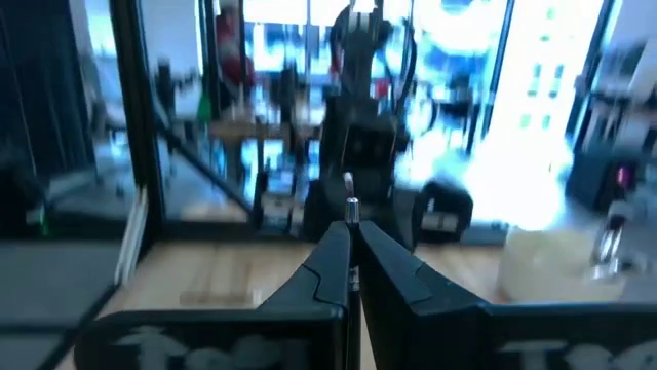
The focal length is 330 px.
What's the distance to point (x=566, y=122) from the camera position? 388.4 cm
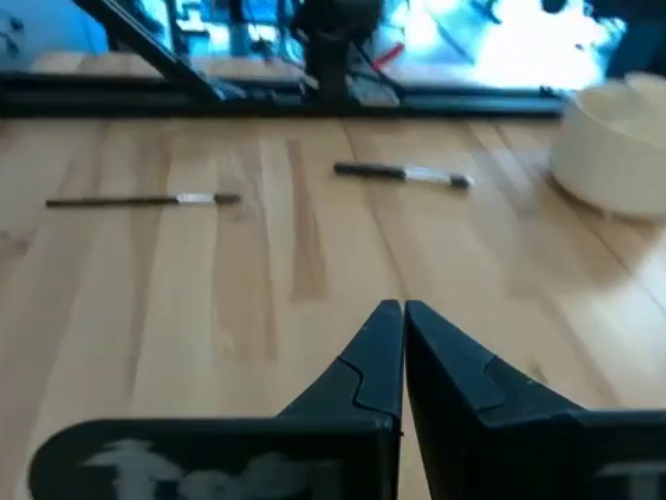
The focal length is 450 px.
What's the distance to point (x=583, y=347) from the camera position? 31.8 cm
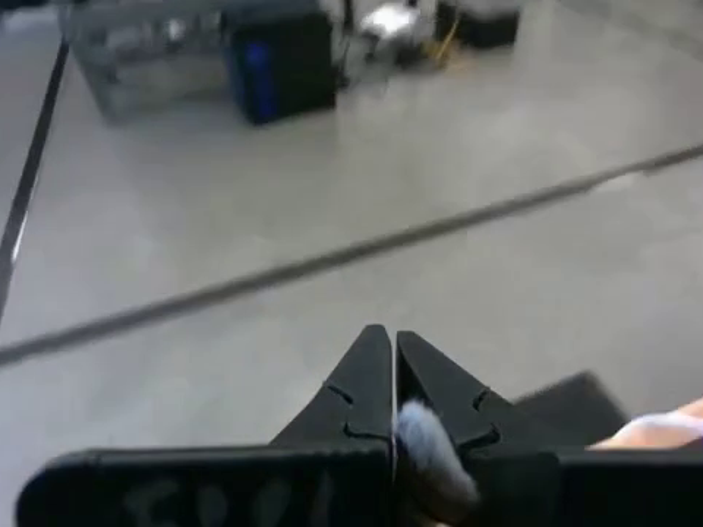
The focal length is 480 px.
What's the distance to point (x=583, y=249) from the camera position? 158.3 cm
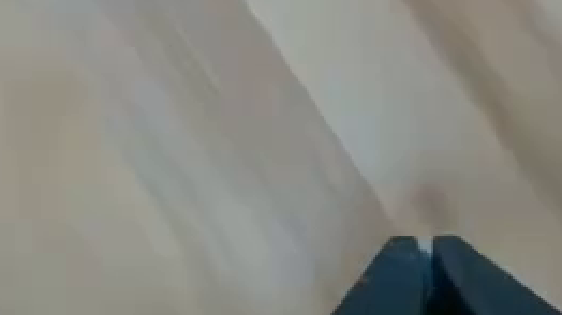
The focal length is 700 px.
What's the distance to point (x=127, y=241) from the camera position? 16.5 cm
